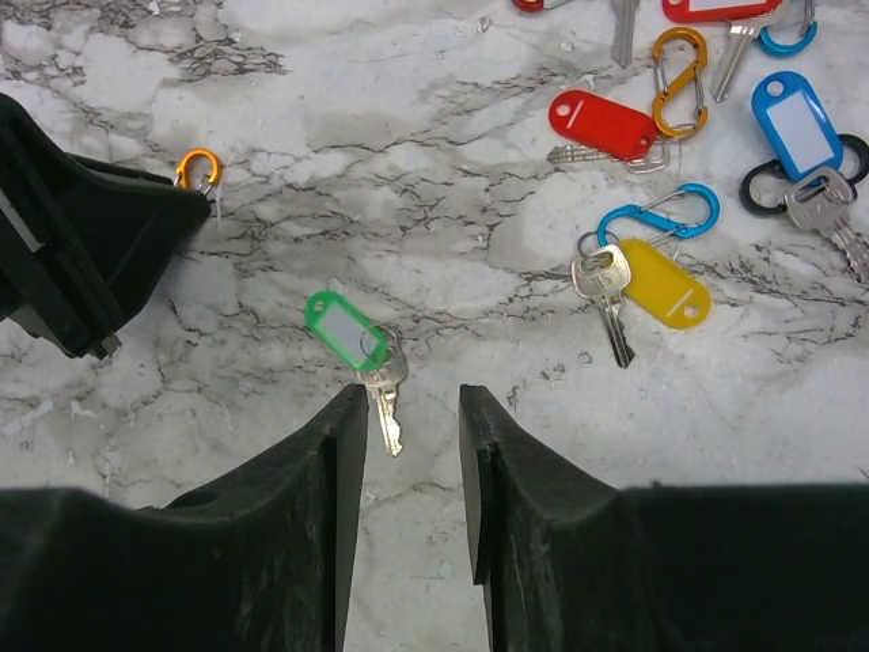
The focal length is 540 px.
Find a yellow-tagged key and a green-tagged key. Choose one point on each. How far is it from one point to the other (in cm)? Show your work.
Yellow-tagged key: at (666, 291), depth ≈ 22.5 cm
Green-tagged key: at (333, 319), depth ≈ 25.8 cm
Gap across the image ≈ 14.7 cm
Depth gap = 25.8 − 22.5 = 3.3 cm
Straight-line distance = √(gap across the image² + depth gap²) = √(14.7² + 3.3²) = 15.1 cm
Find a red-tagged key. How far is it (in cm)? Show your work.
Location: (587, 118)
Edges: (552, 104), (652, 144)
Apparent size = √((652 − 552)² + (144 − 104)²) = 108 px
Actual size ≈ 4.8 cm
Depth = focal length × actual size / apparent size = 540 × 4.8 / 108 = 24.0 cm
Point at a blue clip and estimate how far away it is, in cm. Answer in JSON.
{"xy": [674, 230], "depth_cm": 22.5}
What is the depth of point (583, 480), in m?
0.08
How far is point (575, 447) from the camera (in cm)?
23.4
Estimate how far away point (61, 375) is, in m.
0.29
